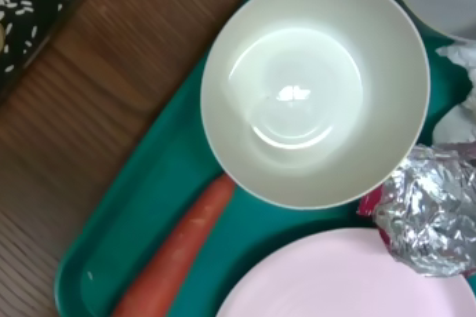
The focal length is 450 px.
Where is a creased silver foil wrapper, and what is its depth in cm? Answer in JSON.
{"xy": [451, 210], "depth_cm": 25.0}
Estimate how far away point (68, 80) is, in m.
0.278
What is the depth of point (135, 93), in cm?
27.9
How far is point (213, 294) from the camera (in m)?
0.308
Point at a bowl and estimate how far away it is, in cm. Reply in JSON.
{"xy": [316, 77], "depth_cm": 27.2}
